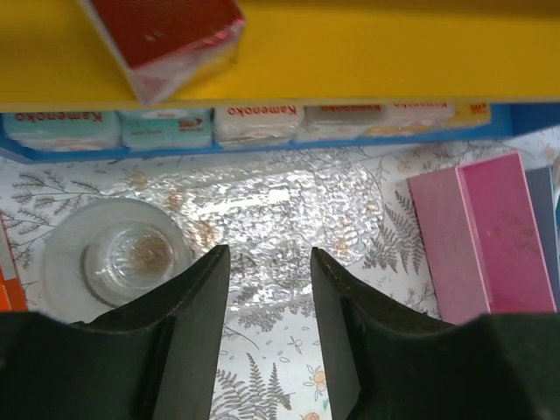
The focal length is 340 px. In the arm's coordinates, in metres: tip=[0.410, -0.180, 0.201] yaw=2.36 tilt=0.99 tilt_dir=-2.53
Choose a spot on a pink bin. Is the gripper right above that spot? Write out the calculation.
Pink bin: pixel (473, 207)
Going straight down, the gripper lands at: (223, 249)
Offset right in the picture ≈ 0.273 m
Offset up in the picture ≈ 0.046 m
Picture right, in the arm's axes = (cos(yaw), sin(yaw)) = (cos(2.36), sin(2.36)) = (-0.710, 0.704)
Picture up, in the arm's axes = (-sin(yaw), cos(yaw)) = (-0.704, -0.710)
Move = offset right × picture right + offset up × picture up = 0.273 × (-0.710, 0.704) + 0.046 × (-0.704, -0.710) = (-0.226, 0.160) m
Goal = tip + move = (0.410, -0.180) + (-0.226, 0.160) = (0.184, -0.020) m
Distance to move = √((-0.226)² + 0.160²) = 0.277 m
Lined up (within 0.02 m)? 0.277 ≥ 0.02, so no
